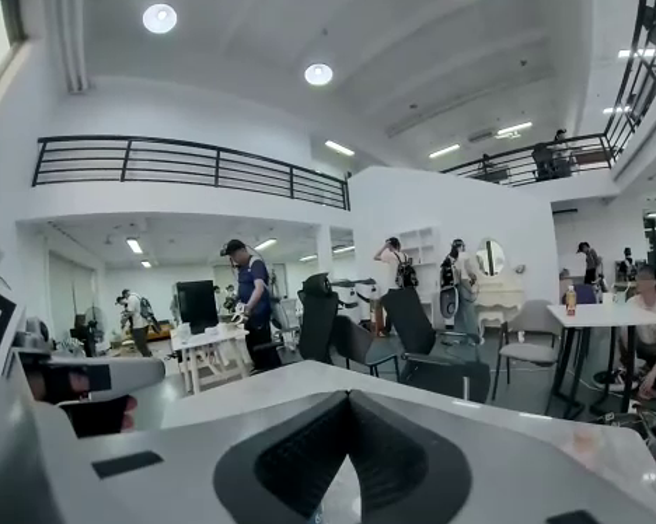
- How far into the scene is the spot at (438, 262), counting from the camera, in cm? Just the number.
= 322.6
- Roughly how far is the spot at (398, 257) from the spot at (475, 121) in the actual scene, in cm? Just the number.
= 549.9
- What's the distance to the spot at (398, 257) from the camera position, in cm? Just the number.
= 318.3
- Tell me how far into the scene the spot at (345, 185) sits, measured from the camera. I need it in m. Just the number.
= 5.102
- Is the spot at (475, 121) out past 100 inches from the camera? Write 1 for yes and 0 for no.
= 1
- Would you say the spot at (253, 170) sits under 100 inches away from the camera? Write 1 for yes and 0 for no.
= 0
